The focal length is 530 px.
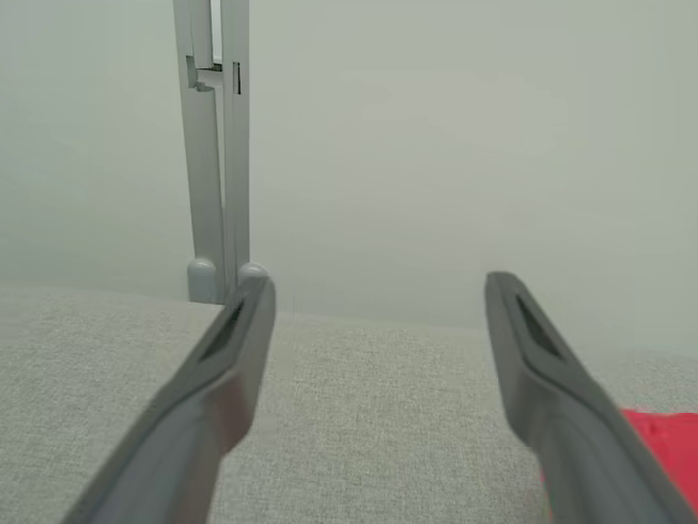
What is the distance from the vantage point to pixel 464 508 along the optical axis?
27.9cm

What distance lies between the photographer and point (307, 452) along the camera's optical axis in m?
0.30

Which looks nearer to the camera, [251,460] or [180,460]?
[180,460]

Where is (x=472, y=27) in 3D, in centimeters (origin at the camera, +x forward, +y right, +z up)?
(54.9, 13.2, 24.9)

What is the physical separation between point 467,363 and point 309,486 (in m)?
0.16

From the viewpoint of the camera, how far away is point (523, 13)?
538 millimetres

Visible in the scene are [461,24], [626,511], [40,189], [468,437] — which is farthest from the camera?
[40,189]

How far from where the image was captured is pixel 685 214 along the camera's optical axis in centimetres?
63.2

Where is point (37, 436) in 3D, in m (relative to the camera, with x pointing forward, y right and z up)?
(0.289, -0.169, -0.095)

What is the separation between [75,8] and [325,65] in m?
0.28

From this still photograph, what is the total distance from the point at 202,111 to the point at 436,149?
278 millimetres

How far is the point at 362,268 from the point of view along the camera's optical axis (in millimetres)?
706

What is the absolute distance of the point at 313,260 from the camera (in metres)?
0.71

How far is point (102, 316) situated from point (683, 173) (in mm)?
634

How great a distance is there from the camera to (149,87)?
0.60 metres

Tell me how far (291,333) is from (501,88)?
14.55 inches

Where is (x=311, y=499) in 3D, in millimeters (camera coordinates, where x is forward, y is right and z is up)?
(274, -19, -122)

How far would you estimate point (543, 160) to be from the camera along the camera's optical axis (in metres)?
0.61

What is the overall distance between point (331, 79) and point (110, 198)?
32.6cm

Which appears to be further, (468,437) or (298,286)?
(298,286)

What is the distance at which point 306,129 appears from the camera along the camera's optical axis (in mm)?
619

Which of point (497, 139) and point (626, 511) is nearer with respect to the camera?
point (626, 511)

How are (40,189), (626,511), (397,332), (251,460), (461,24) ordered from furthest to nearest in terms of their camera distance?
(40,189) > (461,24) > (397,332) > (251,460) > (626,511)
